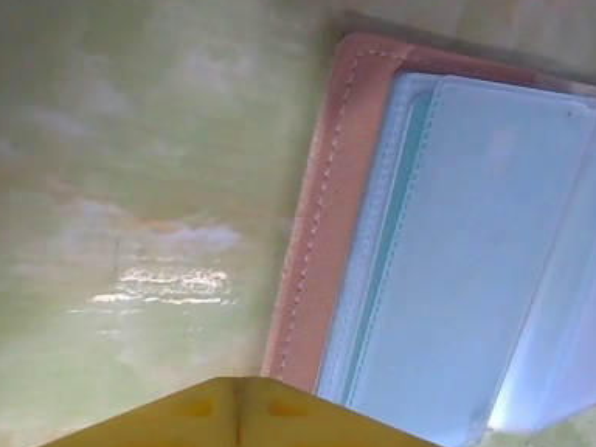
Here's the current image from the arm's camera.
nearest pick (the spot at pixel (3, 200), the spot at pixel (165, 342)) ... The spot at pixel (3, 200)
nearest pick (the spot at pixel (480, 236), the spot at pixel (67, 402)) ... The spot at pixel (67, 402)
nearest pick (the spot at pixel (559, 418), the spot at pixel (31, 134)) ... The spot at pixel (31, 134)
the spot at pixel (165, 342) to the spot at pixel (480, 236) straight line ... 2.9 in
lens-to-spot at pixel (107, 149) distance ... 3.8 in
